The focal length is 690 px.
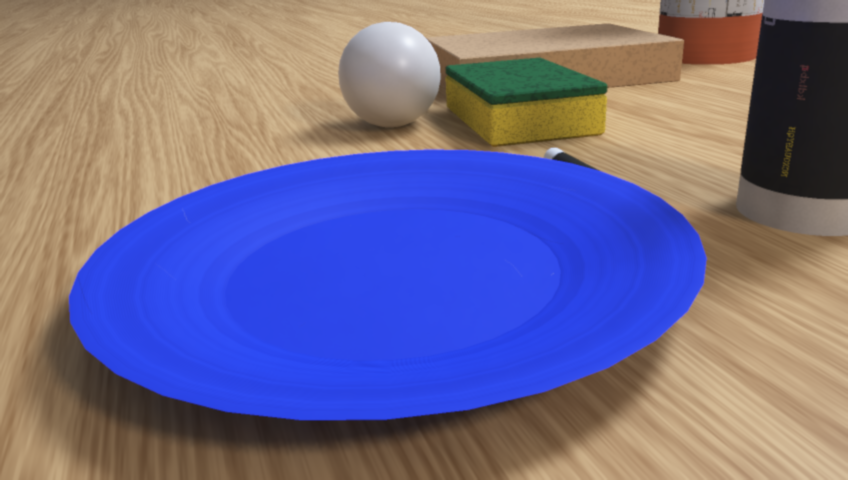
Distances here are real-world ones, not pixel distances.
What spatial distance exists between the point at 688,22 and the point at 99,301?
1.824 ft

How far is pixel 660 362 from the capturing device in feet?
0.64

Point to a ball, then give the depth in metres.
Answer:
(389,74), 0.416 metres

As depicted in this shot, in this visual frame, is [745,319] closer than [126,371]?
No

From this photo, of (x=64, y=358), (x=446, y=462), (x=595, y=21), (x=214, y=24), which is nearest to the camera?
(x=446, y=462)

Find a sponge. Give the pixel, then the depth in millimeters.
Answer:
(526,101), 395 millimeters

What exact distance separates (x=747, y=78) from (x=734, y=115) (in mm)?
128

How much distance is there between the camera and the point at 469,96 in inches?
17.01

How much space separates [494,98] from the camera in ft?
1.28

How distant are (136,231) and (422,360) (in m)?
0.13

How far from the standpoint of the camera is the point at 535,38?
0.58m

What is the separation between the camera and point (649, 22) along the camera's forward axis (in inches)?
35.67

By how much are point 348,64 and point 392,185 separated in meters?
0.14

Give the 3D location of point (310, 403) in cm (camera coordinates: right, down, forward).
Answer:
(-2.6, 3.7, 15.7)

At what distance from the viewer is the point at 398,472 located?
159 mm

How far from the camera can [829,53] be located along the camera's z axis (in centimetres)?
24.2

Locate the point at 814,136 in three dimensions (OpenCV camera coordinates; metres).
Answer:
(0.145, -0.038, 0.254)

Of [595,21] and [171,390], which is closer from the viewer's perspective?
[171,390]

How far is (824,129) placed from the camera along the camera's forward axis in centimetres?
25.2
